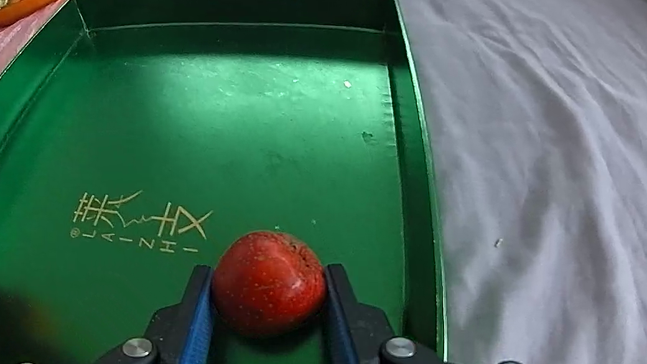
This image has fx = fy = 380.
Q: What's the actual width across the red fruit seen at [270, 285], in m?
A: ~0.032 metres
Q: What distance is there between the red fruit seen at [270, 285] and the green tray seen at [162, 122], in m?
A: ~0.115 metres
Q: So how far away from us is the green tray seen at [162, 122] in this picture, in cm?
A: ~18.3 centimetres
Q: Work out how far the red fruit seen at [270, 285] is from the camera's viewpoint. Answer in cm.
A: ~9.6 centimetres
